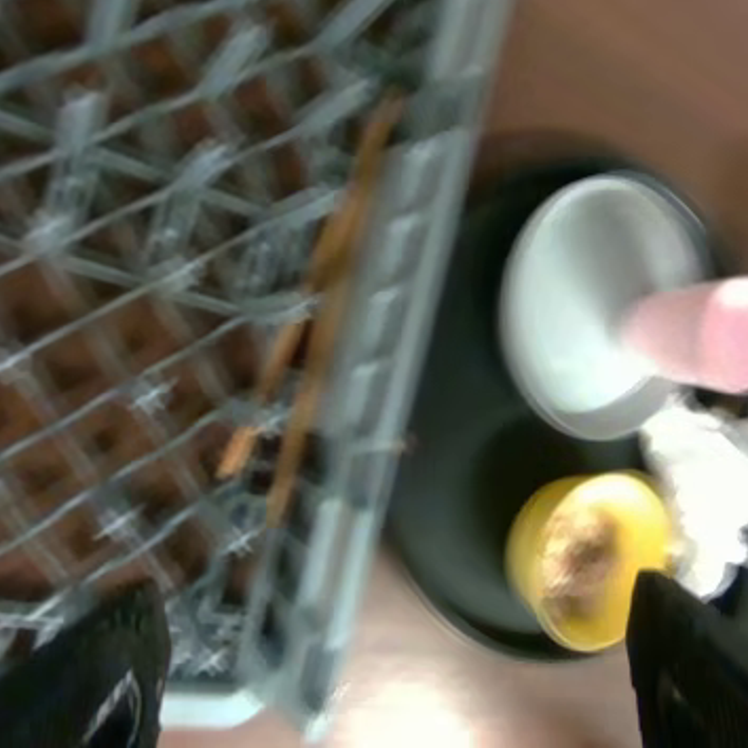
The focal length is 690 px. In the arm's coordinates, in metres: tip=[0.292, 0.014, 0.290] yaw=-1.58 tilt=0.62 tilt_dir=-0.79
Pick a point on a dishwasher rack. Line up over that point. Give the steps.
Dishwasher rack: at (36, 165)
Where the gripper would land: (143, 414)
Gap right in the picture ≈ -0.050 m
Gap up in the picture ≈ 0.122 m
Picture right, in the arm's axes = (cos(yaw), sin(yaw)) = (cos(-1.58), sin(-1.58)) = (-0.009, -1.000)
Picture up, in the arm's axes = (-sin(yaw), cos(yaw)) = (1.000, -0.009)
Move = gap right * picture right + gap up * picture up = -0.050 * (-0.009, -1.000) + 0.122 * (1.000, -0.009) = (0.122, 0.049) m
Goal = tip + move = (0.292, 0.014) + (0.122, 0.049) = (0.414, 0.063) m
Length of the move = sqrt(0.122^2 + 0.049^2) = 0.131 m
Lined up to begin with (within 0.02 m)? 0.131 >= 0.02, so no
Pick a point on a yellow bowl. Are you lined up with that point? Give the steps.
Yellow bowl: at (620, 493)
Where the gripper would land: (143, 414)
Gap right in the picture ≈ 0.315 m
Gap up in the picture ≈ -0.064 m
Picture right, in the arm's axes = (cos(yaw), sin(yaw)) = (cos(-1.58), sin(-1.58)) = (-0.009, -1.000)
Picture up, in the arm's axes = (-sin(yaw), cos(yaw)) = (1.000, -0.009)
Move = gap right * picture right + gap up * picture up = 0.315 * (-0.009, -1.000) + (-0.064) * (1.000, -0.009) = (-0.067, -0.314) m
Goal = tip + move = (0.292, 0.014) + (-0.067, -0.314) = (0.225, -0.300) m
Length of the move = sqrt((-0.067)^2 + (-0.314)^2) = 0.321 m
Lined up (within 0.02 m)? 0.321 >= 0.02, so no
